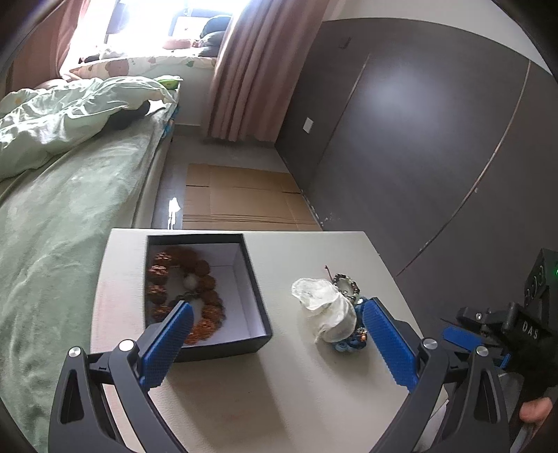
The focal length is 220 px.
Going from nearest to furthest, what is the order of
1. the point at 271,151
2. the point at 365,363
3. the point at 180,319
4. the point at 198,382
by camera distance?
1. the point at 180,319
2. the point at 198,382
3. the point at 365,363
4. the point at 271,151

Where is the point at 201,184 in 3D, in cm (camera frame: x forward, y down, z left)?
(110.3, -30.1, 42.6)

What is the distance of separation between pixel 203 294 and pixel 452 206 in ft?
2.266

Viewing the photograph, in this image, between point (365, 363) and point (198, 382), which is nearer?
point (198, 382)

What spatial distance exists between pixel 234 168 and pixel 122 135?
0.909 meters

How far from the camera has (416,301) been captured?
609 mm

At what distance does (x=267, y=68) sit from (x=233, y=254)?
1.468 meters

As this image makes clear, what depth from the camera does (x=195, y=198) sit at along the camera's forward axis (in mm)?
1011

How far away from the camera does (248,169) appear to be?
4.425 ft

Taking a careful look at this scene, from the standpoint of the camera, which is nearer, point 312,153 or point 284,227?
point 284,227

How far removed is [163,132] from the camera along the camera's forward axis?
0.752m

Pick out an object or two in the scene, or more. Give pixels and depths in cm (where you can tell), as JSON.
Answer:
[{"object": "pale table", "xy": [244, 394], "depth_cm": 16.8}, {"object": "black box", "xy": [256, 303], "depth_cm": 19.4}, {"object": "dark wall", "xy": [401, 139], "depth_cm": 64.6}, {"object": "crumpled clear bag", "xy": [328, 310]}, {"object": "dark bead bracelet", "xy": [345, 284]}, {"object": "brown bead bracelet", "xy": [206, 296]}]

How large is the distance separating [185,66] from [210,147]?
678mm

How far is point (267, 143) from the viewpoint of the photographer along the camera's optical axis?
1713 mm

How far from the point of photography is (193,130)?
1418mm

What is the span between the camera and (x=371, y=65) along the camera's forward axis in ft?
2.274

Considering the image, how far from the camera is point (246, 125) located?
1.421m

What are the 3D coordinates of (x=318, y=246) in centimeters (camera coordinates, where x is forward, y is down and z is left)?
(34.8, 1.3, -6.5)
